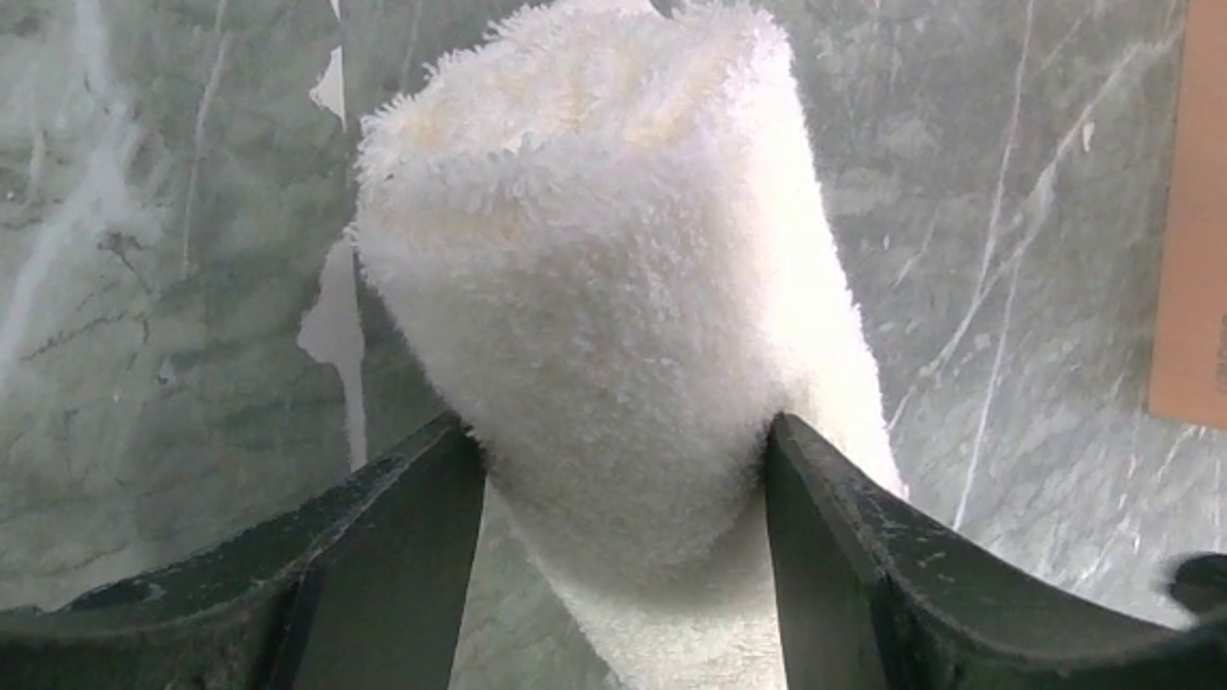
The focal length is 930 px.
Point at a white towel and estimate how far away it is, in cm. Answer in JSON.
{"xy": [595, 240], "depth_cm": 11.3}
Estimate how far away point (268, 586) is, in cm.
7.6
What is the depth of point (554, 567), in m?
0.15
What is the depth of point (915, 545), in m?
0.09
